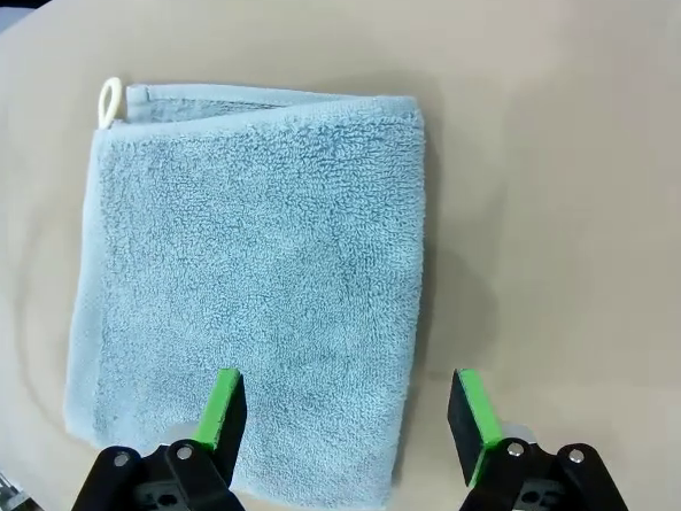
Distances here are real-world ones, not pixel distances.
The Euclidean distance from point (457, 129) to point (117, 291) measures 0.183 m.
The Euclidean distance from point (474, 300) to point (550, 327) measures 0.032 m.
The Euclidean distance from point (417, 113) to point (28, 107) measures 0.284 m.
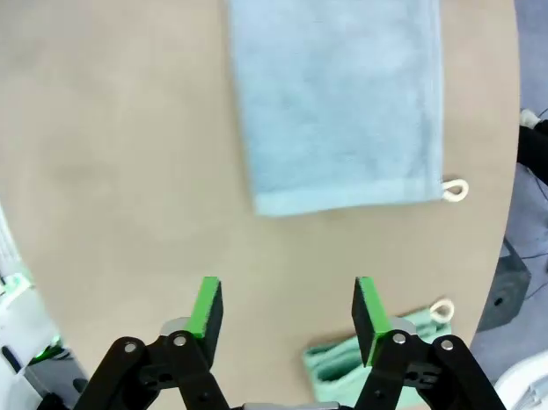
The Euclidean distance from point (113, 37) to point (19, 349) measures 0.551 m.
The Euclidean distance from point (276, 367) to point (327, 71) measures 0.343 m.
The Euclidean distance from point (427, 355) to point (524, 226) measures 1.645 m.
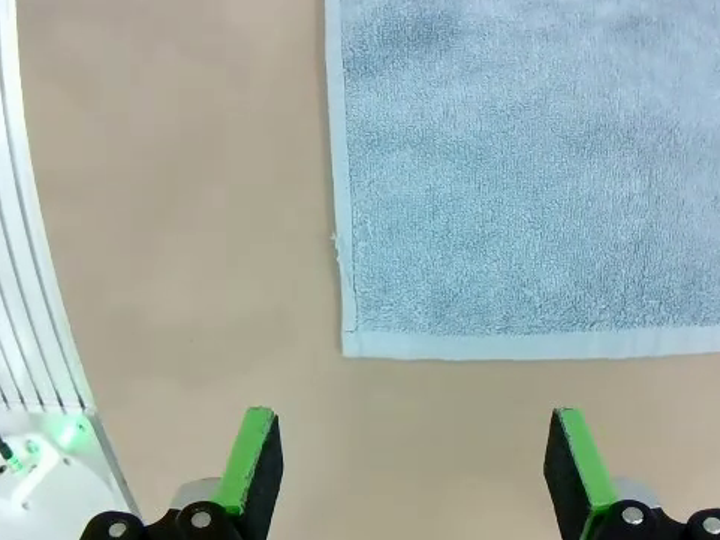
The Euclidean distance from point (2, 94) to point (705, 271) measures 0.551 m.
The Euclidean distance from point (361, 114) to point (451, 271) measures 0.090 m.
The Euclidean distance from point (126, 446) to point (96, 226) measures 0.156 m.
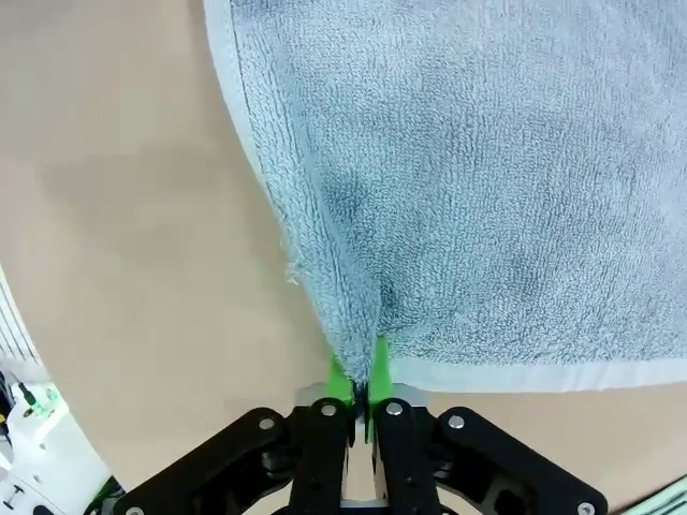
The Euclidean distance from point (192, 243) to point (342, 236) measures 0.062 m.
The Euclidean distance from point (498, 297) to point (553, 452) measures 0.129 m.
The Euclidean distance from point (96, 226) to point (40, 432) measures 0.405 m.
